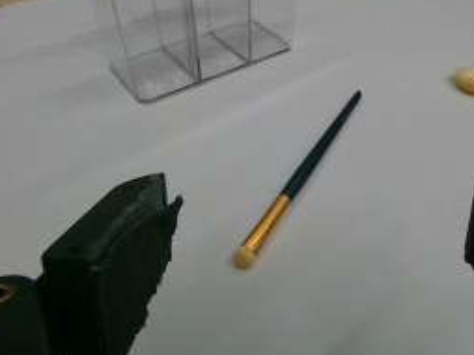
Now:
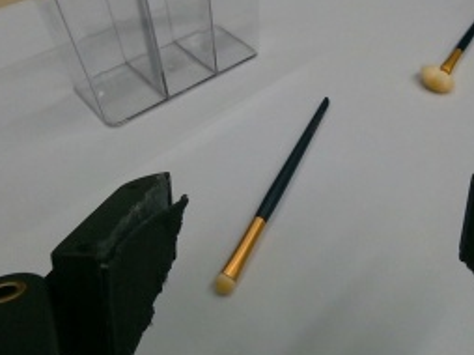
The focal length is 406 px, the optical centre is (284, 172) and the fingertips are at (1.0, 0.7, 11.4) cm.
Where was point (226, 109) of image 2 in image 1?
[257, 96]
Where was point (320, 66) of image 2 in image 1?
[353, 62]
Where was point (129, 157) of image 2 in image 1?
[157, 132]
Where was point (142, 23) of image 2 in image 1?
[184, 13]
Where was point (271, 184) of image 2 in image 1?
[298, 166]
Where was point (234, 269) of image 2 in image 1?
[255, 243]
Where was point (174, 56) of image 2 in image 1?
[209, 45]
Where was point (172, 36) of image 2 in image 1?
[209, 27]
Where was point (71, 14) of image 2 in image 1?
[121, 1]
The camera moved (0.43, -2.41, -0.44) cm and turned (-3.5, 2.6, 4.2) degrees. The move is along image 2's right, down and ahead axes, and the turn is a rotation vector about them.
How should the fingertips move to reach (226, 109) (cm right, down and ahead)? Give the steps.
Same point in image 1: (257, 96)
Lens distortion: small
With the camera's turn undone = (257, 96) rotated by (3.5, -2.6, -4.2) degrees = (231, 73)
Disparity in y = 73 - 109 = -36 px
Pixels from centre = 73 - 172 = -99 px
Depth = (focal length · move down - pixels from centre · move ahead) / disparity = (406 · (-2.41) - (-99) · (-0.44)) / (-36) = (-978.46 - 43.56) / (-36) = -1022.02 / (-36) = 28.4 cm
Right of the camera = (x - centre x) · depth / focal length = (226 - 284) · 28.4 / 406 = -4.1 cm
Down from the camera = (y - centre y) · depth / focal length = (109 - 172) · 28.4 / 406 = -4.4 cm
Offset = (right, down, depth) - fingertips = (-4.1, -4.4, 28.4) - (1.0, 0.7, 11.4) = (-5.1, -5.1, 17.0) cm
Is that point where the fingertips would close? no
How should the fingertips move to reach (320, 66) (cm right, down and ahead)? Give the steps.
Same point in image 1: (353, 62)
Lens distortion: small
With the camera's turn undone = (353, 62) rotated by (3.5, -2.6, -4.2) degrees = (326, 32)
Disparity in y = 32 - 66 = -34 px
Pixels from centre = 32 - 172 = -140 px
Depth = (focal length · move down - pixels from centre · move ahead) / disparity = (406 · (-2.41) - (-140) · (-0.44)) / (-34) = (-978.46 - 61.6) / (-34) = -1040.06 / (-34) = 30.6 cm
Right of the camera = (x - centre x) · depth / focal length = (320 - 284) · 30.6 / 406 = 2.7 cm
Down from the camera = (y - centre y) · depth / focal length = (66 - 172) · 30.6 / 406 = -8.0 cm
Offset = (right, down, depth) - fingertips = (2.7, -8.0, 30.6) - (1.0, 0.7, 11.4) = (1.7, -8.7, 19.2) cm
Is that point where the fingertips would close? no
